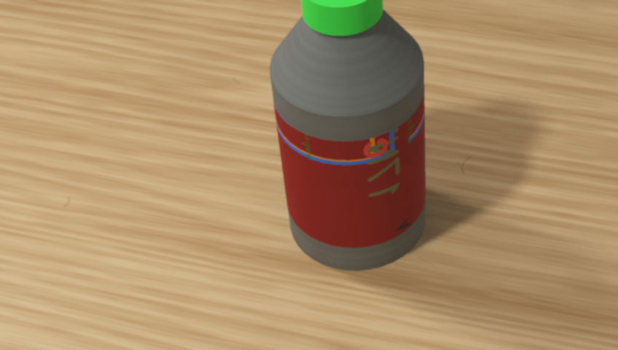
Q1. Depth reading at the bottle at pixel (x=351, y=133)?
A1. 45.2 centimetres

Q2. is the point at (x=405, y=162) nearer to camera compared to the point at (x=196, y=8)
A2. Yes

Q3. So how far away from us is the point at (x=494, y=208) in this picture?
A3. 52.8 centimetres

